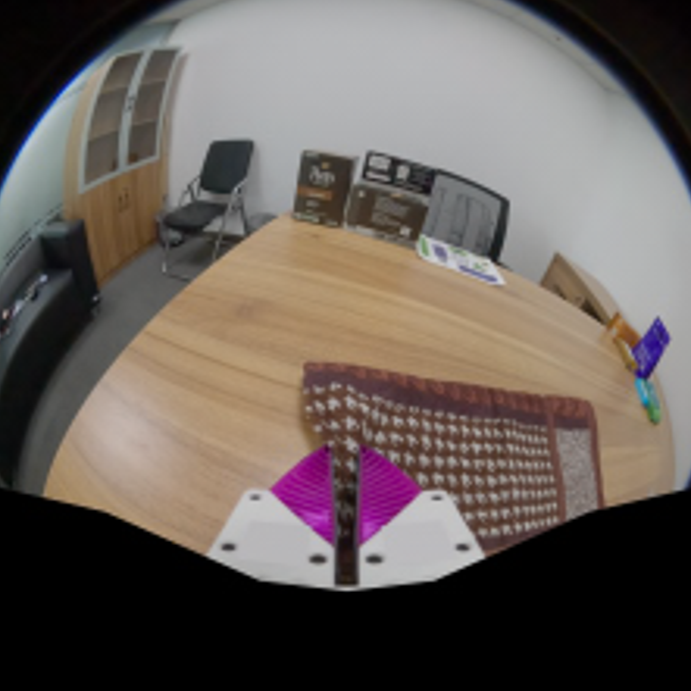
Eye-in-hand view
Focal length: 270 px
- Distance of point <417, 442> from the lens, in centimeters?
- Close to 20.2 centimeters.
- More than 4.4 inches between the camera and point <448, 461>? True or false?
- true
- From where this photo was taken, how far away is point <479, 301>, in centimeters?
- It's roughly 40.6 centimeters from the lens.
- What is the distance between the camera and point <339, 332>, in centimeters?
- Close to 28.9 centimeters.
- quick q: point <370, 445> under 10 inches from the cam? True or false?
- true
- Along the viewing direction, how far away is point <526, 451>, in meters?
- 0.204 meters from the camera.
